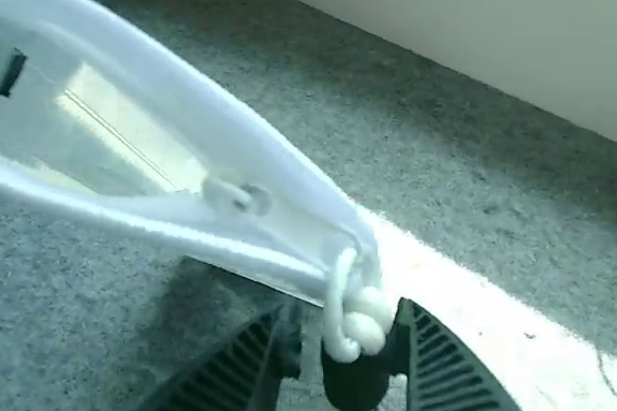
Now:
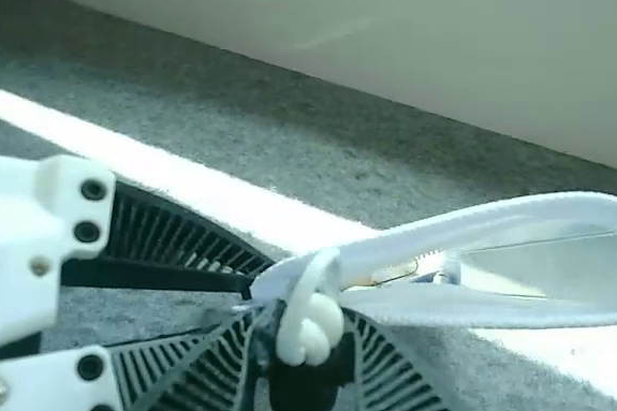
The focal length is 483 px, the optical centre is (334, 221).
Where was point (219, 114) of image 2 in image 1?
[328, 104]
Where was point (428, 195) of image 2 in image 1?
[577, 250]
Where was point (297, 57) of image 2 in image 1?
[428, 40]
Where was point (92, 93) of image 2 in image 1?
[192, 63]
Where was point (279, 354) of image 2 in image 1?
moved
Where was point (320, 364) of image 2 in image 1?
moved
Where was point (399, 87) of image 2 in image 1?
[551, 93]
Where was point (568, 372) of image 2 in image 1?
out of view
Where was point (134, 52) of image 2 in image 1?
[243, 14]
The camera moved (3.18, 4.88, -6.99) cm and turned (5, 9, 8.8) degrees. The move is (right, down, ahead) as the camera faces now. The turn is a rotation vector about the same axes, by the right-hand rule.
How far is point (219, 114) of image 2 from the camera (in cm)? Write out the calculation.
Same point in image 1: (328, 104)
Lens distortion: small
With the camera's turn undone = (328, 104) rotated by (-5, -9, -8.8) degrees = (238, 154)
Shift in y = 154 - 114 = 40 px
Pixels from centre = 154 - 221 = -67 px
Depth = (focal length * move down - pixels from centre * move ahead) / shift = (483 * 4.88 - (-67) * (-6.99)) / 40 = (2357.04 - 468.33) / 40 = 1888.71 / 40 = 47.2 cm
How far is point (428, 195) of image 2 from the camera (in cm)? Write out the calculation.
Same point in image 1: (577, 250)
Lens distortion: small
With the camera's turn undone = (577, 250) rotated by (-5, -9, -8.8) degrees = (494, 259)
Shift in x = 494 - 428 = 66 px
Pixels from centre = 494 - 334 = 160 px
Depth = (focal length * move right - pixels from centre * move ahead) / shift = (483 * 3.18 - 160 * (-6.99)) / 66 = (1535.94 - (-1118.4)) / 66 = 2654.34 / 66 = 40.2 cm
